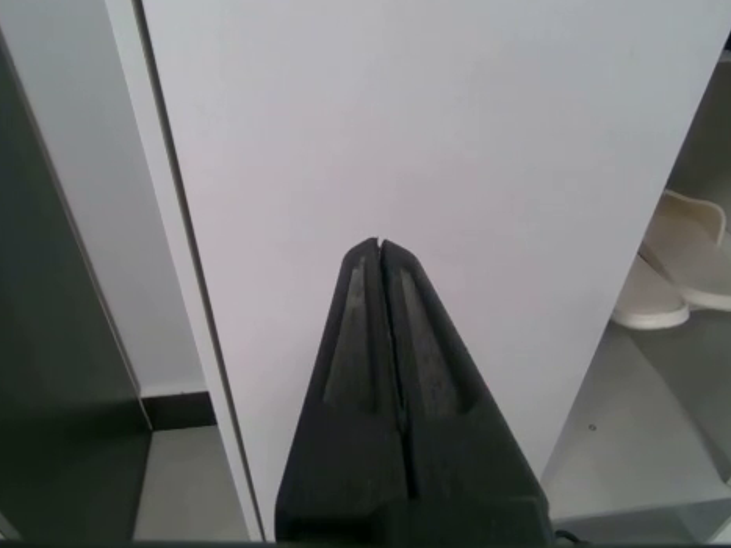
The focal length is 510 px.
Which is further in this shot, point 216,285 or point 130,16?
point 216,285

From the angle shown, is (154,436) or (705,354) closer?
(705,354)

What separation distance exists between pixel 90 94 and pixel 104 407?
33.7 cm

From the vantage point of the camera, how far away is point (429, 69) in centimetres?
21.6

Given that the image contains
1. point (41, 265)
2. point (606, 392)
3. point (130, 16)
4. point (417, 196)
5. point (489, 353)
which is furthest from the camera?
point (606, 392)

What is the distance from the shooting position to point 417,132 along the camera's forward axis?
23.2cm

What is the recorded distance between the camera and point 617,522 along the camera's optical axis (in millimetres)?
526

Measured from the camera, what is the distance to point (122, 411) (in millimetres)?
614

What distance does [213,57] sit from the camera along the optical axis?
19.9 cm

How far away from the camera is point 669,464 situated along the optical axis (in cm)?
53.7

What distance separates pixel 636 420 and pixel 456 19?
0.529m

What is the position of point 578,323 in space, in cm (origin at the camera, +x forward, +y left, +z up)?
(32.6, -13.4, -3.1)

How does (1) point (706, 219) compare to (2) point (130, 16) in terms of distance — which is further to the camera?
(1) point (706, 219)

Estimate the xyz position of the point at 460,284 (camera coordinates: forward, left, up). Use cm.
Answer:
(29.2, -5.4, -0.6)

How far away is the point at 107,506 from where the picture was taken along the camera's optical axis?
21.28 inches

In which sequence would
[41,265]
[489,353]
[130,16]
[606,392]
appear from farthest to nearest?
[606,392], [41,265], [489,353], [130,16]

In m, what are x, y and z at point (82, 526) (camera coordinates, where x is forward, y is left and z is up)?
(0.476, 0.279, -0.249)

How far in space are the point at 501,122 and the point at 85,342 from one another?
0.486m

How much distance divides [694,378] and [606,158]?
16.79 inches

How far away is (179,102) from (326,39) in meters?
0.066

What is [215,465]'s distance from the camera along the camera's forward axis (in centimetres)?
67.8

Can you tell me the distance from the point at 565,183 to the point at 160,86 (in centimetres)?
19.6

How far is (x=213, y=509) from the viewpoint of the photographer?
631mm
